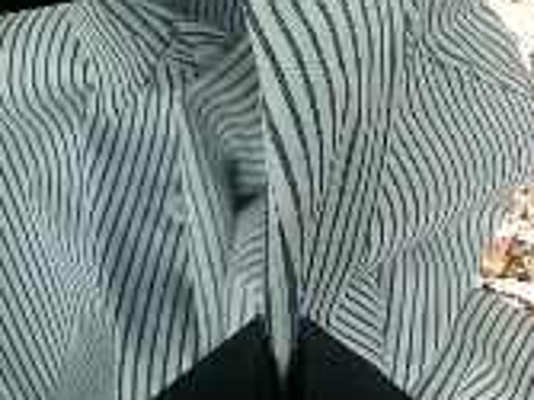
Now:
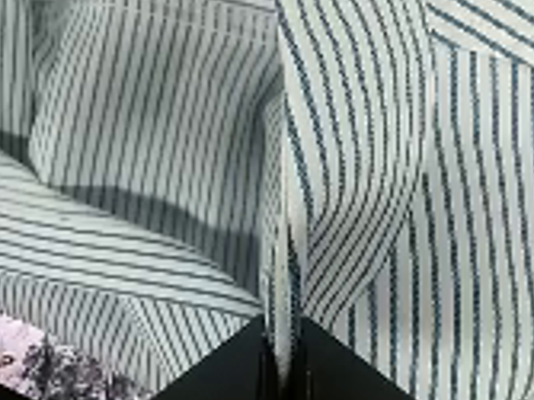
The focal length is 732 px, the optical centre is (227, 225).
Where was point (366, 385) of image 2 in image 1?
on the gripper
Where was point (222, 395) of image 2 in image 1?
on the gripper
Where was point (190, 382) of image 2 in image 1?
on the gripper
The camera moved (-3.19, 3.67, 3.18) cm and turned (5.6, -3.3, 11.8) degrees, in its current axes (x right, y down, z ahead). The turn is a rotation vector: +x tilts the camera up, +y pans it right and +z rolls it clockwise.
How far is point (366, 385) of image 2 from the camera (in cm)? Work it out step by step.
In image 1: it moves with the camera, so can't triangulate
Estimated depth: about 12.4 cm
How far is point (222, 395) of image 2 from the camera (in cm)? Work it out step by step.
In image 1: it moves with the camera, so can't triangulate
Estimated depth: about 12.0 cm
